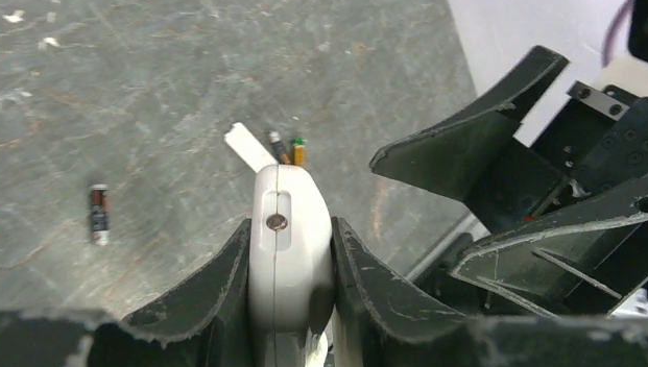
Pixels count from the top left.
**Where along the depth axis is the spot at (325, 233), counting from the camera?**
The camera is 11 cm from the spot at (325, 233).

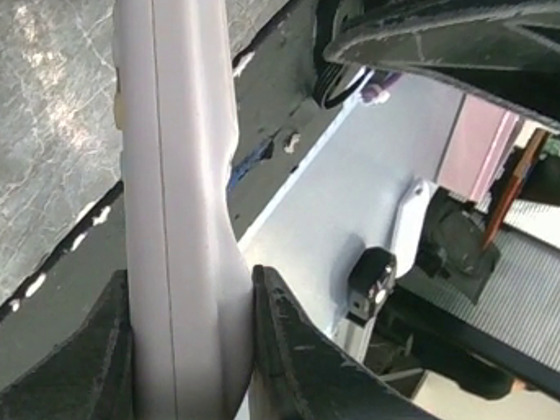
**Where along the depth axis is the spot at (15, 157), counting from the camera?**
The camera is 19 cm from the spot at (15, 157).

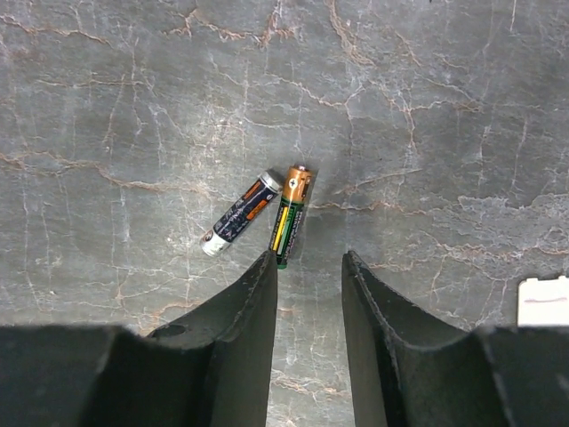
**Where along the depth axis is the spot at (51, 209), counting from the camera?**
The camera is 17 cm from the spot at (51, 209).

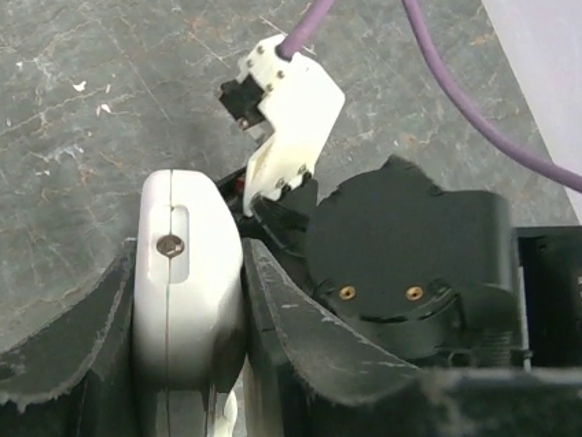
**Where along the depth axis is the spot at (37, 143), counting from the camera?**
The camera is 39 cm from the spot at (37, 143).

